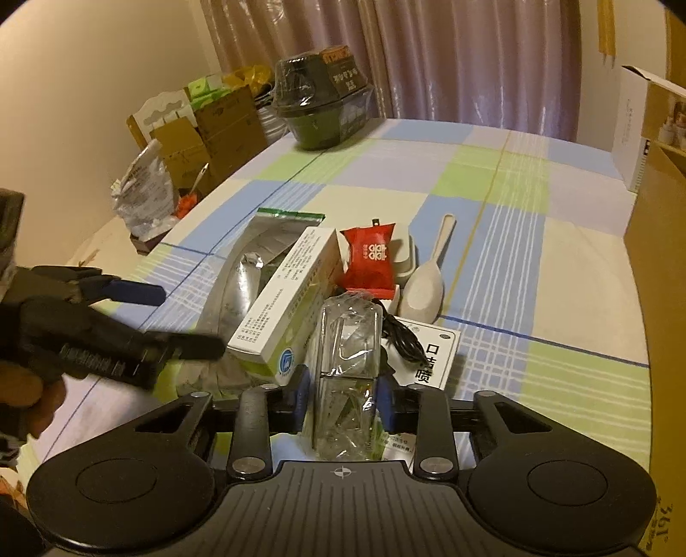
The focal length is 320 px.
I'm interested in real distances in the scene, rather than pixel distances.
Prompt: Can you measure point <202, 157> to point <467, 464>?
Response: 119.1 cm

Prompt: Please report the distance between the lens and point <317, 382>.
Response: 12.8 cm

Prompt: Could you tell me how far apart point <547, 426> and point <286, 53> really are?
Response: 173.9 cm

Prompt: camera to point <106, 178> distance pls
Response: 121.3 cm

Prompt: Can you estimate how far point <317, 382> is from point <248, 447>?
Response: 6.5 cm

